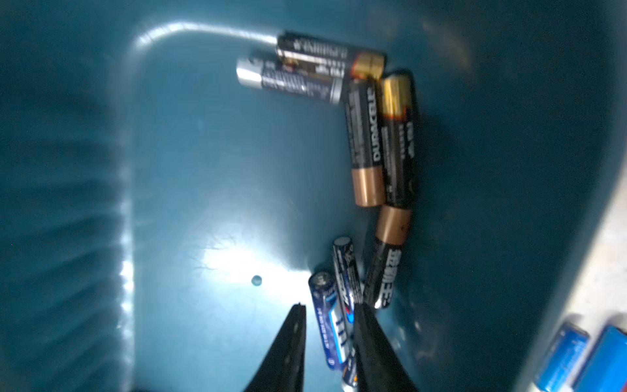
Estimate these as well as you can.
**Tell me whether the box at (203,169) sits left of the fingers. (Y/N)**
Y

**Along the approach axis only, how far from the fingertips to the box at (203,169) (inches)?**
Roughly 1.3 in

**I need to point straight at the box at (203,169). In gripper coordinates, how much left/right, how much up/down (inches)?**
Left: 2.1 in and up: 2.0 in

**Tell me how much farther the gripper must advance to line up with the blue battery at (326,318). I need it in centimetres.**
Roughly 0.7 cm

